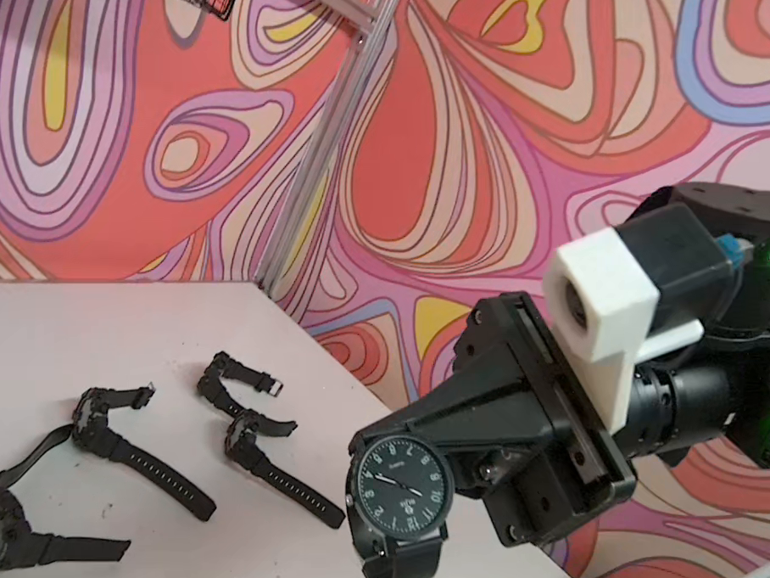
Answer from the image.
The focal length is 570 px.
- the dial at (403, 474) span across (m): 0.040
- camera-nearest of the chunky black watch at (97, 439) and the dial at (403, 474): dial
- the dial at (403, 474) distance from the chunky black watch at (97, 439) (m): 0.366
